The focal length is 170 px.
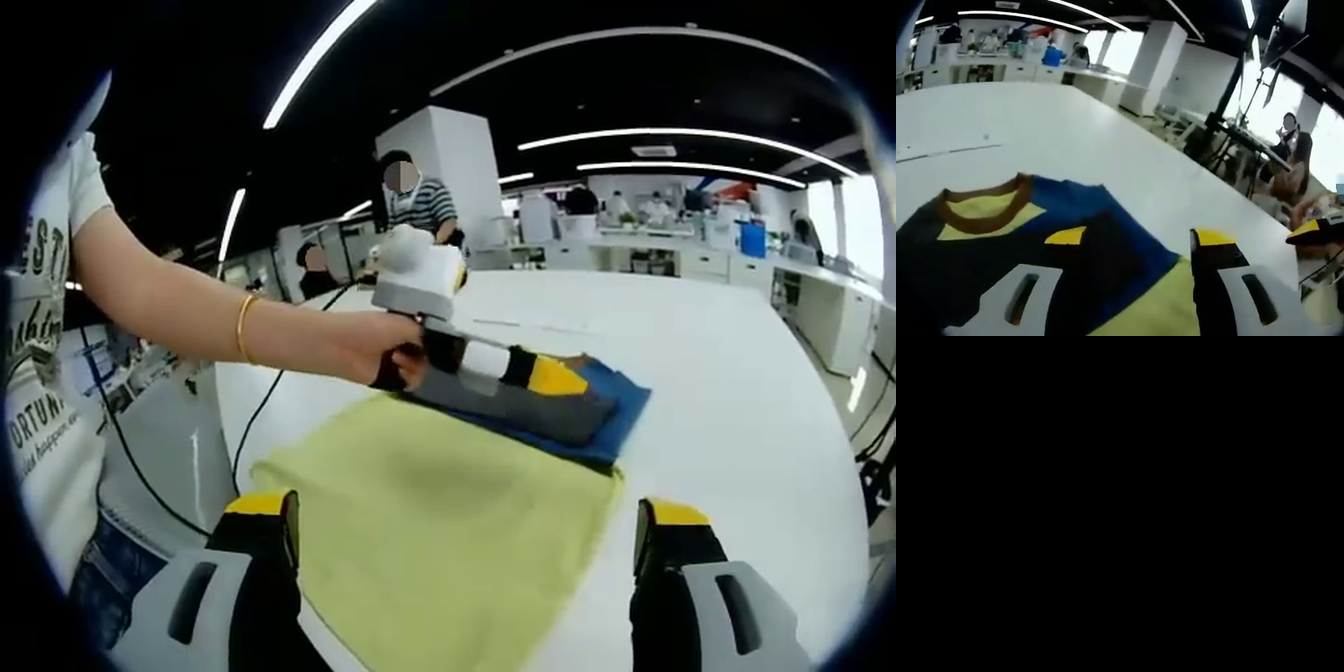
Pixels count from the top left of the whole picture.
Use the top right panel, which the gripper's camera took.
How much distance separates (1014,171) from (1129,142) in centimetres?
28.2

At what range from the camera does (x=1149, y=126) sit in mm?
3316

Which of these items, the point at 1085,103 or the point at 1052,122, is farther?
the point at 1085,103

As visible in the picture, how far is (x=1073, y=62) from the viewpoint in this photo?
251.3 cm

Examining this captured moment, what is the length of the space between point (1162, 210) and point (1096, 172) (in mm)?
122

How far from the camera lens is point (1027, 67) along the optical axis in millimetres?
1579

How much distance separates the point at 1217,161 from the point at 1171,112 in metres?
1.72

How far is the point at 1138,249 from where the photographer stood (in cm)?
17.4

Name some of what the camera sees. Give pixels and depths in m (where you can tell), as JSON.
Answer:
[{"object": "brown collar", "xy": [982, 209]}, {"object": "stand", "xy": [1231, 86], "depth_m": 0.485}, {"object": "garment", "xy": [1116, 209], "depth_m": 0.217}, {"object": "white table", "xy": [1034, 121], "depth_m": 0.366}]

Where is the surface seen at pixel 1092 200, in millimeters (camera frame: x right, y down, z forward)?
(-36, 42, 218)

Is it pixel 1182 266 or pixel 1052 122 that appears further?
pixel 1052 122

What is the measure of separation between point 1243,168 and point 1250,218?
1.57 metres

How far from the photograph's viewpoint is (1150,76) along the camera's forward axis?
336.0 cm

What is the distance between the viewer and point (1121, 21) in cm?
362.3

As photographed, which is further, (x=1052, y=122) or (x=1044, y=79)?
(x=1044, y=79)

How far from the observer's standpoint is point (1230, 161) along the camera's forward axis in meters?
1.90

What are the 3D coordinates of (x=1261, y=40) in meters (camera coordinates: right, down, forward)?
(2.538, -2.357, 1.647)

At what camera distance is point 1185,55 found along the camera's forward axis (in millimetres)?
3623
